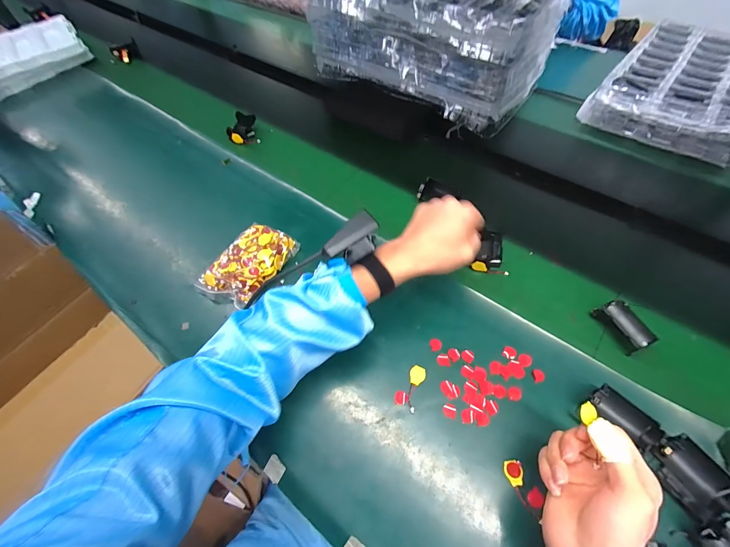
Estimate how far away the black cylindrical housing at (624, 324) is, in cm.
44.1
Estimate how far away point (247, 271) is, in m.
0.50
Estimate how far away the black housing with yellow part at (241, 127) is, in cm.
72.3
